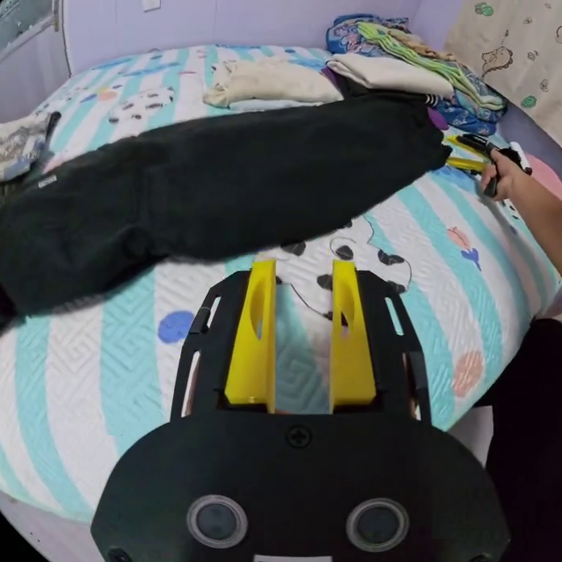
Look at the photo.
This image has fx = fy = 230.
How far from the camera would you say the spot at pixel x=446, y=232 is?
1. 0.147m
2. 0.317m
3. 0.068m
2. 0.317m
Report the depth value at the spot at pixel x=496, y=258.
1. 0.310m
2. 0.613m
1. 0.310m
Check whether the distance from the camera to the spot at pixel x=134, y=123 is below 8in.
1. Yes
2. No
2. No
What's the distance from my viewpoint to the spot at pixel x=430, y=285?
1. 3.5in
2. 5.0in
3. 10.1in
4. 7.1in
3. 10.1in
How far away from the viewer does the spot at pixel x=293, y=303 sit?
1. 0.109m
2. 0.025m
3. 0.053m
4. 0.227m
4. 0.227m
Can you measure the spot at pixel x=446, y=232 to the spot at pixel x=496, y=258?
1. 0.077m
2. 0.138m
2. 0.138m
